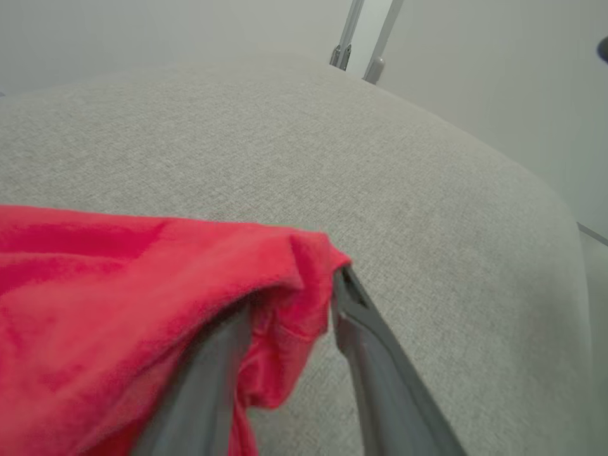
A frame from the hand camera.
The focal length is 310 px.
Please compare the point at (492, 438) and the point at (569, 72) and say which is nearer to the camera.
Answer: the point at (492, 438)
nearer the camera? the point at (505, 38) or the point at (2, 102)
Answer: the point at (2, 102)
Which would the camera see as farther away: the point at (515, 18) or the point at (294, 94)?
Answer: the point at (515, 18)
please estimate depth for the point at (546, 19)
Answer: 61.4 centimetres
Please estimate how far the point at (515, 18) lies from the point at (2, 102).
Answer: 86.1 centimetres
